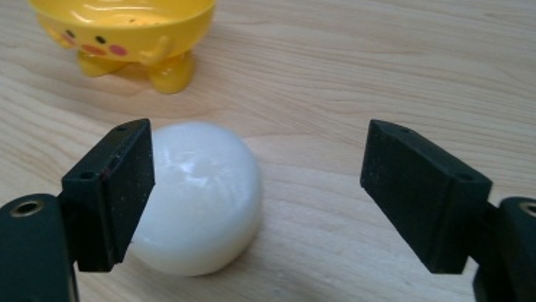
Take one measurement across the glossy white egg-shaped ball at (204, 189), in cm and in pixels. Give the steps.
Actual span ~ 6.5 cm
Endpoints: (187, 275), (217, 126)
Apparent span = sqrt((217 - 187)**2 + (275 - 126)**2) = 152 px
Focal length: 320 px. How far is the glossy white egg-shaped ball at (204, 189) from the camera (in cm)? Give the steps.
Depth = focal length * actual span / apparent span = 320 * 6.5 / 152 = 13.7 cm
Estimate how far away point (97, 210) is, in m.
0.063
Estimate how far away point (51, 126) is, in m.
0.202
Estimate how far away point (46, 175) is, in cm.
18.0
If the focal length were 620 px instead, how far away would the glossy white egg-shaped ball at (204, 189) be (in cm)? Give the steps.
Depth = focal length * actual span / apparent span = 620 * 6.5 / 152 = 26.5 cm
